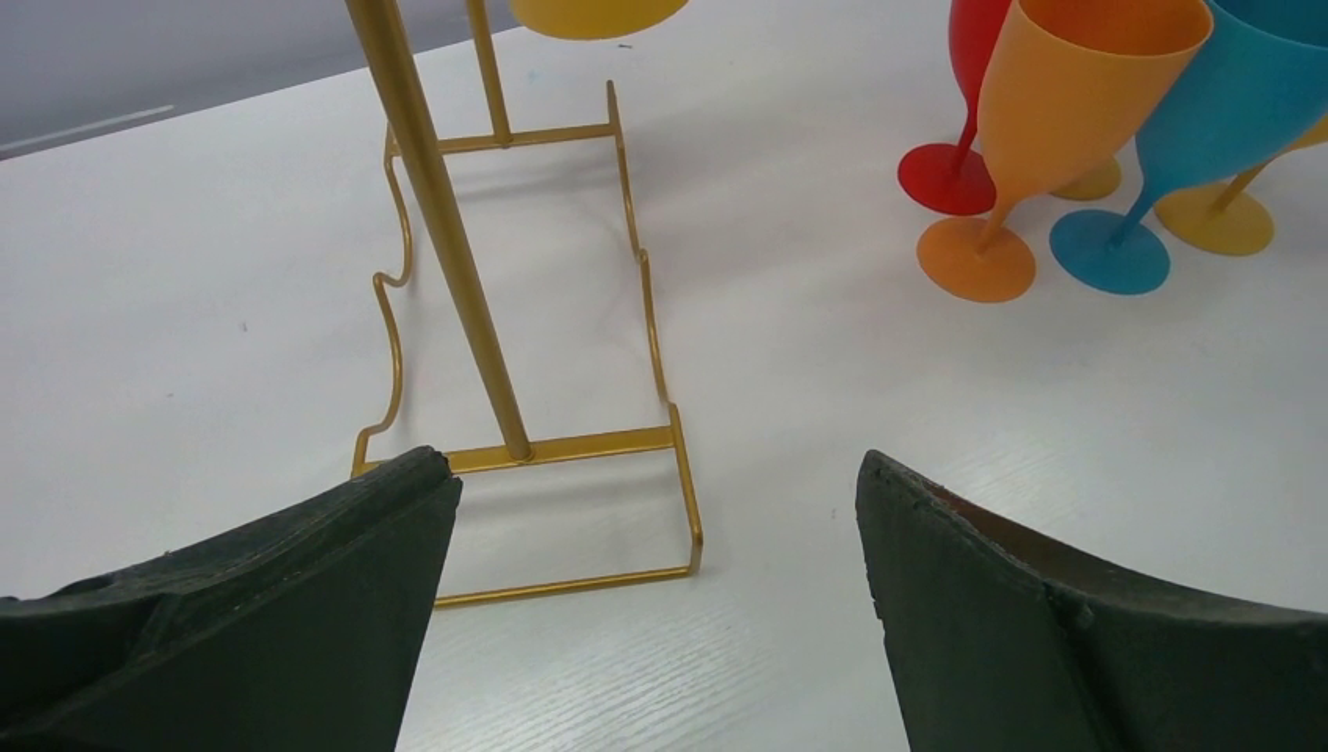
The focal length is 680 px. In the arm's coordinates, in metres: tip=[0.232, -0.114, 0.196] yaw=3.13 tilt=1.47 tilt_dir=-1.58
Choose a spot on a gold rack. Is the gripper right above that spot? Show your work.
Gold rack: pixel (412, 144)
Where the gripper would land: (669, 652)
Error right in the image ≈ -0.062 m
Error up in the image ≈ 0.076 m
Image right, in the arm's axes = (cos(yaw), sin(yaw)) = (cos(3.13), sin(3.13)) = (-1.000, 0.012)
Image up, in the arm's axes = (-sin(yaw), cos(yaw)) = (-0.012, -1.000)
Move = error right · image right + error up · image up = -0.062 · (-1.000, 0.012) + 0.076 · (-0.012, -1.000) = (0.061, -0.077) m
Target = tip + move = (0.232, -0.114) + (0.061, -0.077) = (0.293, -0.191) m
Length of the move = √(0.061² + (-0.077)²) = 0.098 m
Lined up (within 0.02 m)? 0.098 ≥ 0.02, so no
